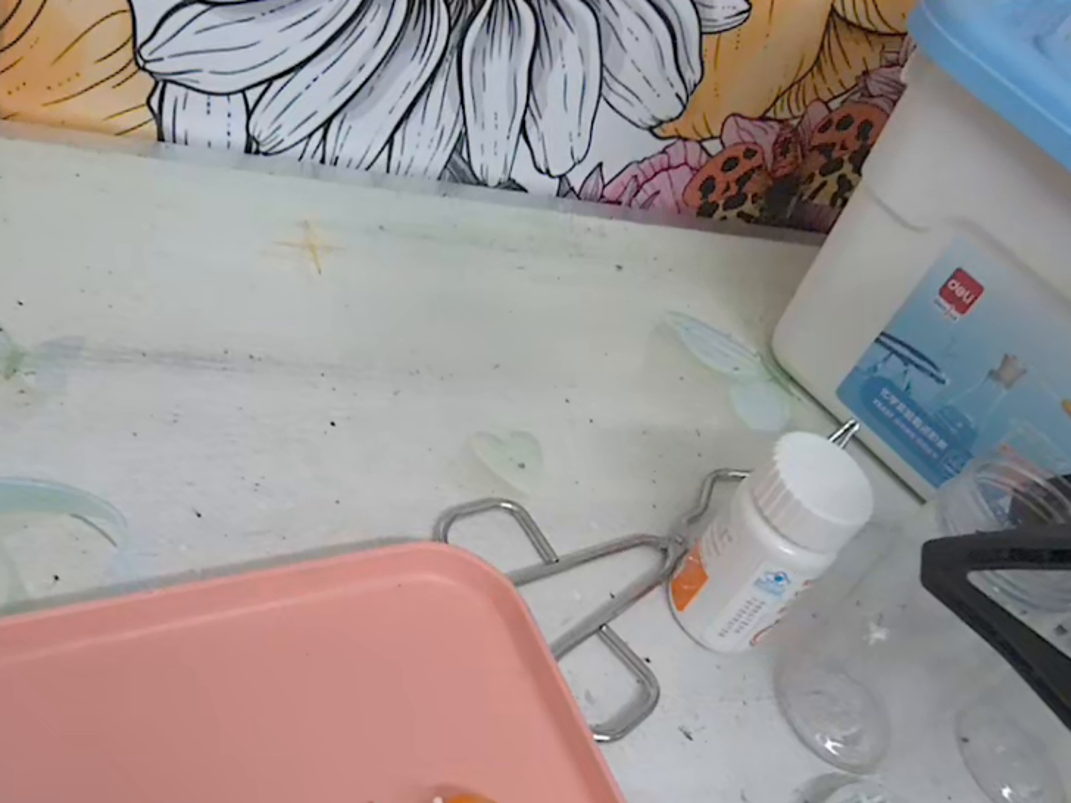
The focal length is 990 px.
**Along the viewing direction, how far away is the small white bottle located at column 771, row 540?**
Around 36.0 cm

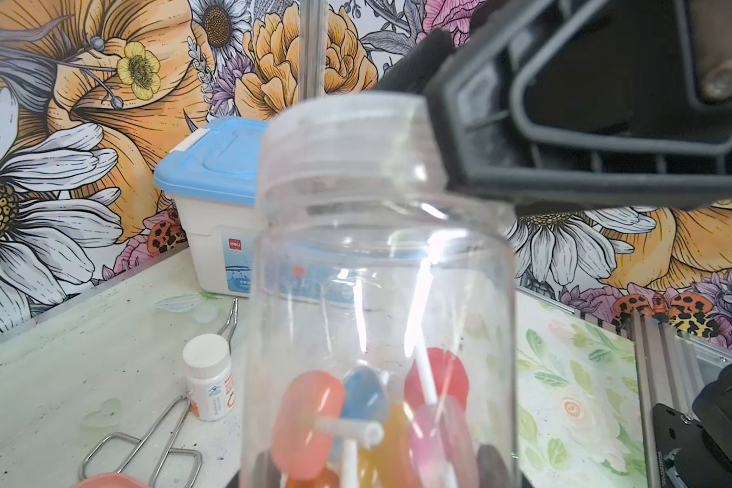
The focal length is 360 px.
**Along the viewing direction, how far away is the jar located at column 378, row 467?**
Around 5.5 cm

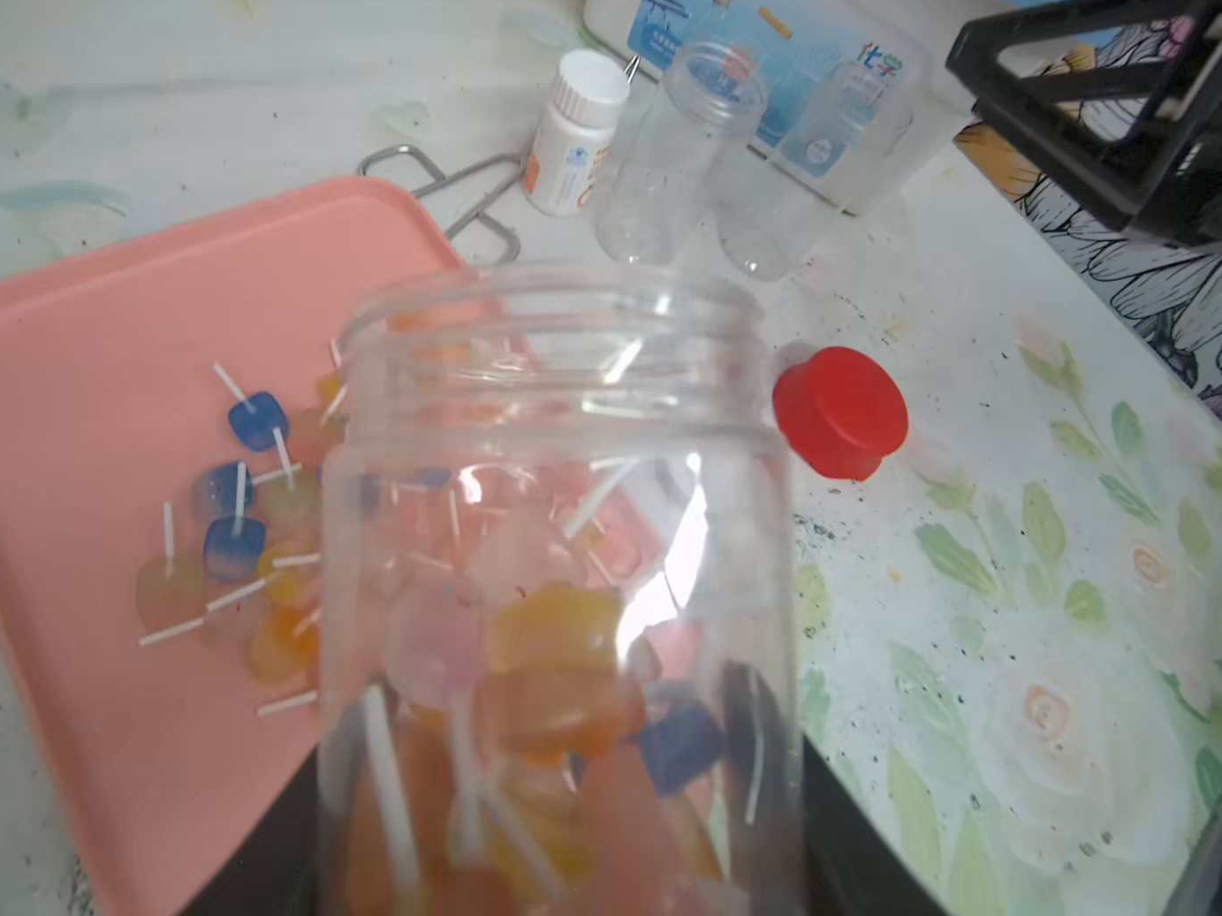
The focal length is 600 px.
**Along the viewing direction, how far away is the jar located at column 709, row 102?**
Around 29.1 cm

